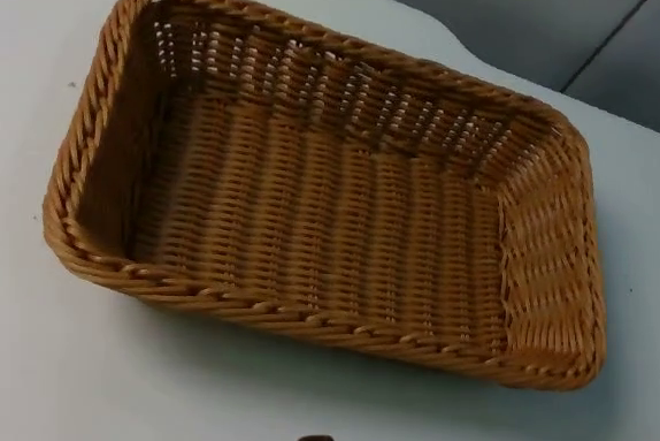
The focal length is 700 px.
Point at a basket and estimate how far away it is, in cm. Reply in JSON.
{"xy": [269, 170], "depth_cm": 44.8}
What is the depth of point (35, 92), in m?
0.415
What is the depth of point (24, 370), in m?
0.341
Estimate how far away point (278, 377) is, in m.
0.389
